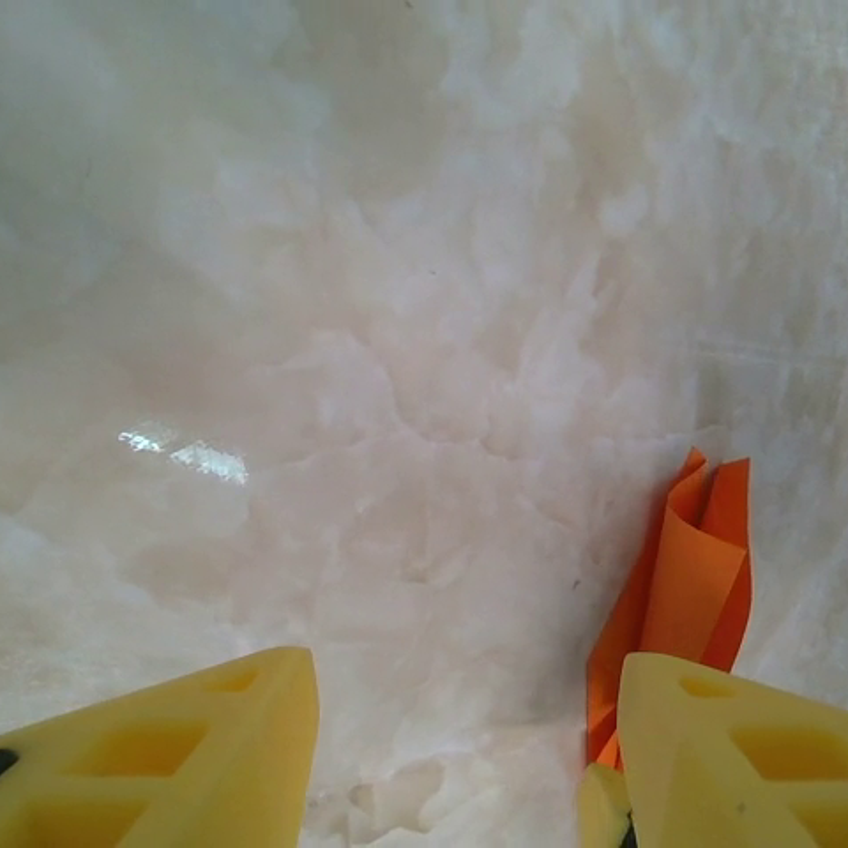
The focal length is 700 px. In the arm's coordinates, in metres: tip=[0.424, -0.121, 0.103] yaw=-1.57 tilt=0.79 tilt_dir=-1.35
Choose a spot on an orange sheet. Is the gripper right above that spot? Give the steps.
Orange sheet: pixel (684, 596)
Where the gripper would land: (196, 502)
Gap right in the picture ≈ 0.169 m
Gap up in the picture ≈ -0.079 m
Picture right, in the arm's axes = (cos(yaw), sin(yaw)) = (cos(-1.57), sin(-1.57)) = (0.001, -1.000)
Picture up, in the arm's axes = (-sin(yaw), cos(yaw)) = (1.000, 0.001)
Move = gap right · picture right + gap up · picture up = 0.169 · (0.001, -1.000) + (-0.079) · (1.000, 0.001) = (-0.079, -0.169) m
New position = tip + move = (0.424, -0.121) + (-0.079, -0.169) = (0.345, -0.290) m
Length of the move = √((-0.079)² + (-0.169)²) = 0.187 m
Lined up (within 0.02 m)? 0.187 ≥ 0.02, so no
